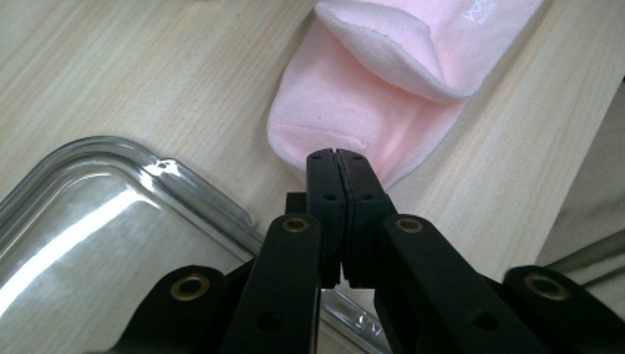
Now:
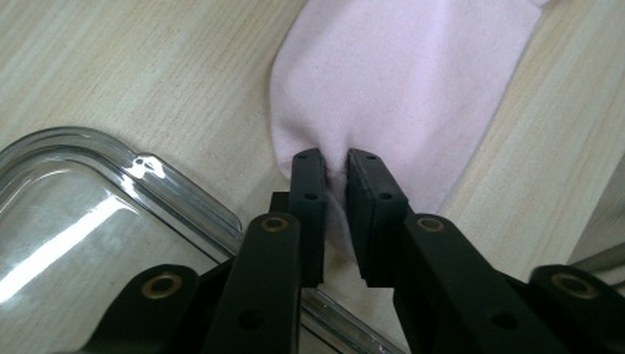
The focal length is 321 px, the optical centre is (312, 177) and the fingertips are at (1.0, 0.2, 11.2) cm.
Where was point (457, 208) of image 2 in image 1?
[440, 205]
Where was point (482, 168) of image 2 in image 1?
[461, 170]
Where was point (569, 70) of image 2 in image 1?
[534, 85]
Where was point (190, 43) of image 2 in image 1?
[207, 65]
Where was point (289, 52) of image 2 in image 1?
[293, 72]
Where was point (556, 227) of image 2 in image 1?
[528, 222]
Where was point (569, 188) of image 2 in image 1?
[539, 186]
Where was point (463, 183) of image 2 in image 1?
[444, 183]
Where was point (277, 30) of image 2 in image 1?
[281, 54]
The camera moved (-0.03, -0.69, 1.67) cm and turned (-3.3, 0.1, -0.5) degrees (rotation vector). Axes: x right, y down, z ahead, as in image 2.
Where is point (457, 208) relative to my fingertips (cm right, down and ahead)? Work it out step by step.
In image 1: (440, 205)
Lens distortion: small
Corrected for the turn = (440, 205) rotated by (3.3, -0.1, 0.5) degrees = (439, 188)
Parallax in y = 188 − 208 = -20 px
Pixels from centre = 188 − 177 = 11 px
Depth = (focal length × move down − pixels from centre × move ahead) / parallax = (321 × (-0.69) − 11 × 1.67) / (-20) = (-221.49 − 18.37) / (-20) = -239.86 / (-20) = 12.0 cm
Right of the camera = (x − centre x) × depth / focal length = (457 − 312) × 12.0 / 321 = 5.4 cm
Down from the camera = (y − centre y) × depth / focal length = (208 − 177) × 12.0 / 321 = 1.2 cm
Offset = (right, down, depth) − fingertips = (5.4, 1.2, 12.0) − (1.0, 0.2, 11.2) = (4.4, 1.0, 0.8) cm
Would the fingertips close on that exact spot? maybe
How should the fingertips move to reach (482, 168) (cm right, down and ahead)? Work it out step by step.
In image 1: (461, 170)
Lens distortion: small
Corrected for the turn = (461, 170) rotated by (3.3, -0.1, 0.5) degrees = (461, 153)
Parallax in x = 461 − 482 = -21 px
Pixels from centre = 461 − 312 = 149 px
Depth = (focal length × move right − pixels from centre × move ahead) / parallax = (321 × (-0.03) − 149 × 1.67) / (-21) = (-9.63 − 248.83) / (-21) = -258.46 / (-21) = 12.3 cm
Right of the camera = (x − centre x) × depth / focal length = (482 − 312) × 12.3 / 321 = 6.5 cm
Down from the camera = (y − centre y) × depth / focal length = (168 − 177) × 12.3 / 321 = -0.3 cm
Offset = (right, down, depth) − fingertips = (6.5, -0.3, 12.3) − (1.0, 0.2, 11.2) = (5.5, -0.5, 1.1) cm
Would the fingertips close on that exact spot? no
